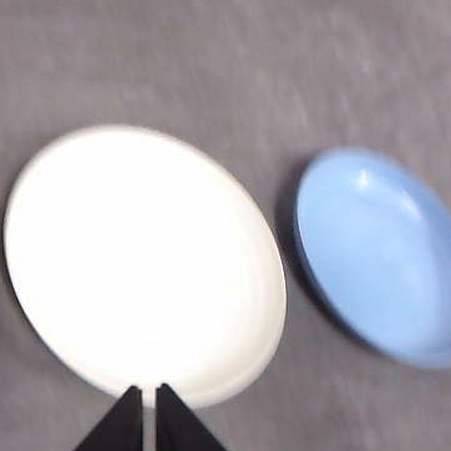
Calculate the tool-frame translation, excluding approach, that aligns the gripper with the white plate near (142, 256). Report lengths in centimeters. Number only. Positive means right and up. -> (-0.6, -6.0)
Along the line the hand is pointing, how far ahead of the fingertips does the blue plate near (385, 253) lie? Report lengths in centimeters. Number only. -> 37.1
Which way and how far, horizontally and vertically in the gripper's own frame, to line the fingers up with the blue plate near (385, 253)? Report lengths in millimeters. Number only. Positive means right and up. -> (208, -95)
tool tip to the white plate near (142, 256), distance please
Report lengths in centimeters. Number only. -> 27.2
